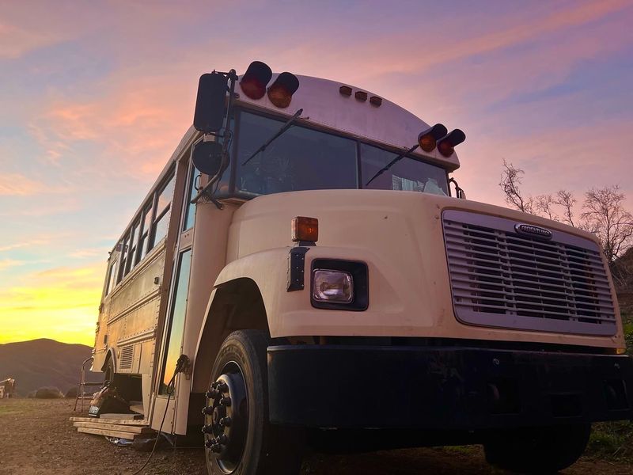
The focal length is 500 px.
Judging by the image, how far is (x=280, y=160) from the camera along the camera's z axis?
331 cm

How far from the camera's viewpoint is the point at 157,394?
370 centimetres

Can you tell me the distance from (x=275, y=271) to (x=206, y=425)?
1.03 meters

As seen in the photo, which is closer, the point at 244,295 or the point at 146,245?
the point at 244,295

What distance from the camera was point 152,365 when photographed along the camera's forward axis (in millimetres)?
3928

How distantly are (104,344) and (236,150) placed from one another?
5.73m

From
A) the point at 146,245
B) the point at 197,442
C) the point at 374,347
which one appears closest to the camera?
the point at 374,347

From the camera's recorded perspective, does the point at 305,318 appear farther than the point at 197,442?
No

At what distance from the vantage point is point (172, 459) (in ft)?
13.4

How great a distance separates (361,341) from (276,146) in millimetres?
1691

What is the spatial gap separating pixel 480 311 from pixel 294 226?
0.90 metres

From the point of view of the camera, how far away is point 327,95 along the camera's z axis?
364 cm

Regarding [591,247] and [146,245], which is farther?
[146,245]

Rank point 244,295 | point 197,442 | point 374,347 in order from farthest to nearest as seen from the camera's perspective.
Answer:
point 197,442, point 244,295, point 374,347

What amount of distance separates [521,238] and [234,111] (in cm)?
195

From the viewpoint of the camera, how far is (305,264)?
6.89 feet

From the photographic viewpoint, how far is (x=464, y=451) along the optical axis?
4.20 m

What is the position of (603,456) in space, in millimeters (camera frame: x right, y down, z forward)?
(2174, 1658, 3785)

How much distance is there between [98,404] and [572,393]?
5836 mm

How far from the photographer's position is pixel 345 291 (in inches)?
83.3

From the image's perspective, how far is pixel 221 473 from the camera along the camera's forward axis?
2.48m

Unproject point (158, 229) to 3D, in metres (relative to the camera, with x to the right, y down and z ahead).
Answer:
(-1.53, -0.07, 4.86)

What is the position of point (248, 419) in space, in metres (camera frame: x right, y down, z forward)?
(-0.31, 0.83, 2.29)
